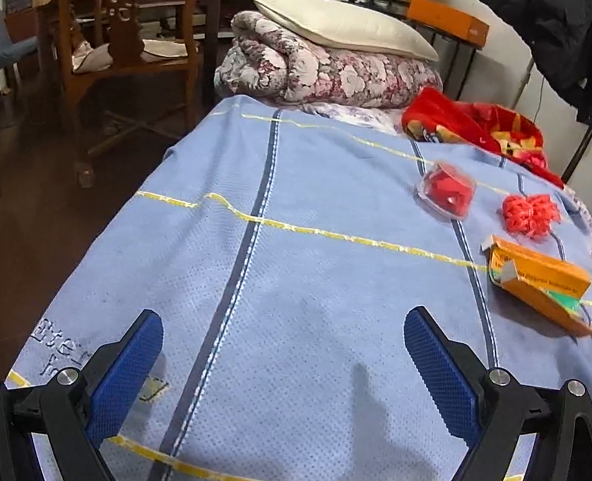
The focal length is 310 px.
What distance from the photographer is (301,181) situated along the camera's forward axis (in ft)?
0.822

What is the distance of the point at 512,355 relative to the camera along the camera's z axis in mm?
159

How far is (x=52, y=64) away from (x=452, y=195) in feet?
5.298

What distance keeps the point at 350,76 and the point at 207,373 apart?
909 millimetres

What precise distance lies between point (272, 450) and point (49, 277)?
871 mm

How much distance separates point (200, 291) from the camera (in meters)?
0.167

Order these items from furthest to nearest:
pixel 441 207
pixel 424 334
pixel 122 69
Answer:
pixel 122 69 > pixel 441 207 > pixel 424 334

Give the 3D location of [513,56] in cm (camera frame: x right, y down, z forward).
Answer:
(104.1, -84.3, 99.9)

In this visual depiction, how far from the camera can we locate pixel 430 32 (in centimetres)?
128.0

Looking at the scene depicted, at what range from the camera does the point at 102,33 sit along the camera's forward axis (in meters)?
0.856

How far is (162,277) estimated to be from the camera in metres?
0.168

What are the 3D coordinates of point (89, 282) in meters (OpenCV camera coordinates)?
(-0.123, 0.027, 0.155)

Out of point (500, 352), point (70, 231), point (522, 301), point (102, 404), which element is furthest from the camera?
point (70, 231)

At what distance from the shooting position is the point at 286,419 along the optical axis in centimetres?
12.6

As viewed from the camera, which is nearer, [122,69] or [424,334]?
[424,334]

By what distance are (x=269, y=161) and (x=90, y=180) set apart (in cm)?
96.7

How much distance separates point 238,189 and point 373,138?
7.09 inches

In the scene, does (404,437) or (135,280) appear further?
(135,280)

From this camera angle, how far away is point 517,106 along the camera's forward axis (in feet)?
3.424

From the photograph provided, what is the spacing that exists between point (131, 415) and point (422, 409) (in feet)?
0.466

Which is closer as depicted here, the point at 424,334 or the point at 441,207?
the point at 424,334

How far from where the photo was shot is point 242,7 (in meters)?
2.342

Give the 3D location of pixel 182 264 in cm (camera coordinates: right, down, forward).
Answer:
(-6.7, 1.5, 17.6)
